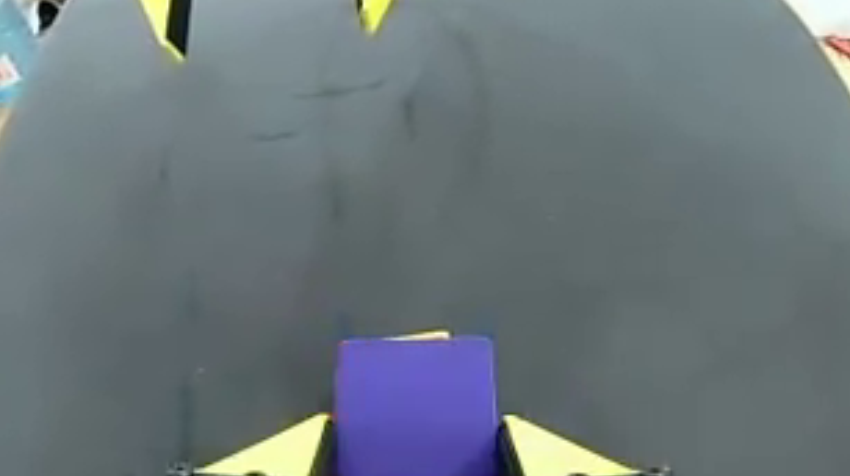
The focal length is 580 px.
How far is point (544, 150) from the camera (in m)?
0.340
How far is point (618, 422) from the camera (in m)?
0.243
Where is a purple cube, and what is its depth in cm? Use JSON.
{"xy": [416, 399], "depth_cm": 10.6}
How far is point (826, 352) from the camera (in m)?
0.246
